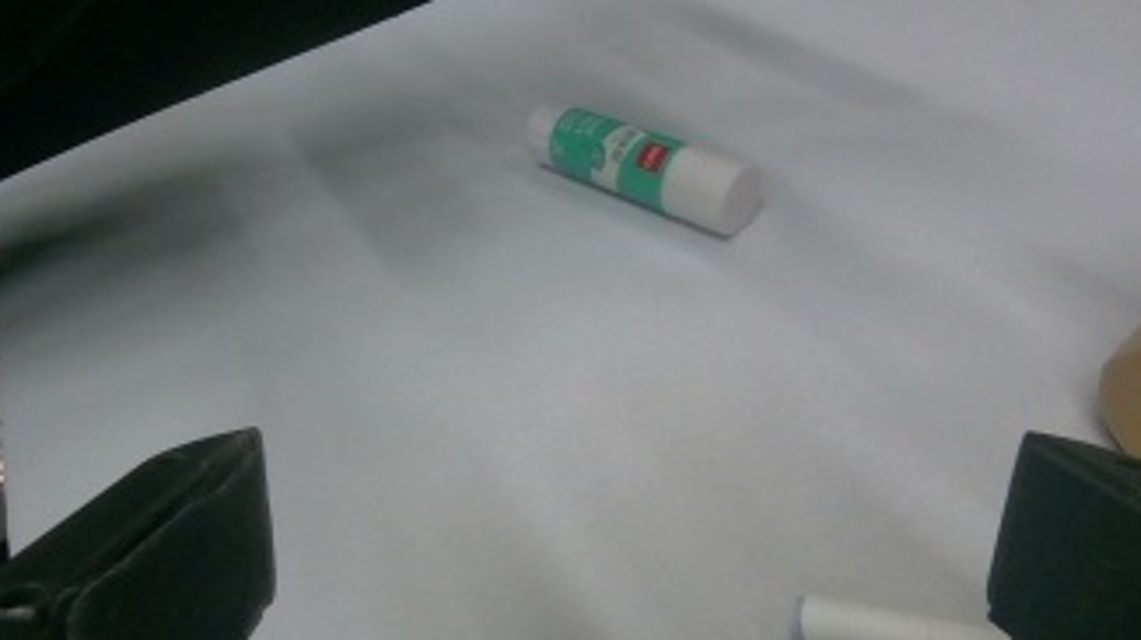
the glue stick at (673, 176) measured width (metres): 0.025
